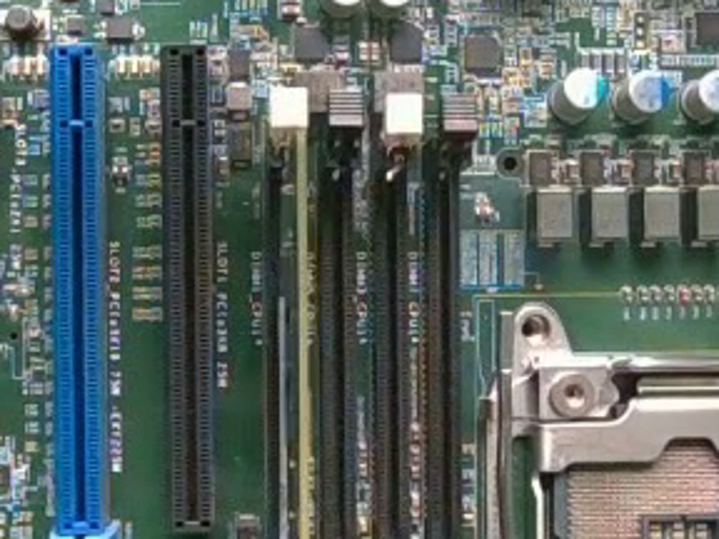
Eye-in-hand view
**Find the depth of the spot at (575, 325).
1. 141 millimetres
2. 71 millimetres
3. 100 millimetres
4. 199 millimetres**
4

**Along the viewing direction, how far away is the spot at (260, 517)?
1. 42 millimetres
2. 20 millimetres
3. 187 millimetres
4. 89 millimetres**
3

**what depth is the spot at (176, 417) at
1. 183 millimetres
2. 101 millimetres**
1

**depth from camera for the spot at (38, 1)
1. 318 millimetres
2. 187 millimetres**
2

**In this image, is the spot at (36, 305) over 100 millimetres away from the camera?
1. Yes
2. No**
1

**How far away from the viewer does the spot at (652, 313) sit?
1. 201 millimetres
2. 416 millimetres**
1

**If I drew a straight line from the spot at (38, 1) to the spot at (652, 313), how long would it be?
1. 134 millimetres
2. 36 millimetres
3. 69 millimetres**
1

**what depth is the spot at (470, 532) at
1. 192 millimetres
2. 56 millimetres
3. 30 millimetres
4. 104 millimetres**
1

